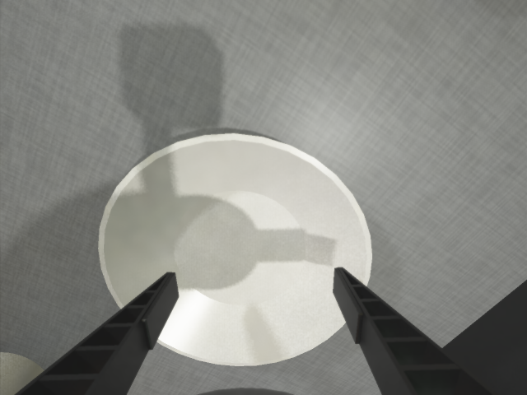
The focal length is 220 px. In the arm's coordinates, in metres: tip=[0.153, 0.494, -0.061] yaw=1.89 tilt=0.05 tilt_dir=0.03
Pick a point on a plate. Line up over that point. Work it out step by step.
Plate: pixel (235, 246)
Going straight down, the gripper lands at: (257, 251)
Error right in the image ≈ -0.015 m
Error up in the image ≈ 0.004 m
Image right, in the arm's axes = (cos(yaw), sin(yaw)) = (cos(1.89), sin(1.89)) = (-0.314, 0.949)
Image up, in the arm's axes = (-sin(yaw), cos(yaw)) = (-0.949, -0.314)
Move = error right · image right + error up · image up = -0.015 · (-0.314, 0.949) + 0.004 · (-0.949, -0.314) = (0.001, -0.015) m
New position = tip + move = (0.153, 0.494) + (0.001, -0.015) = (0.154, 0.479) m
Length of the move = √(0.001² + (-0.015)²) = 0.015 m
Lined up before the move (within 0.02 m)? 0.015 < 0.02, so yes
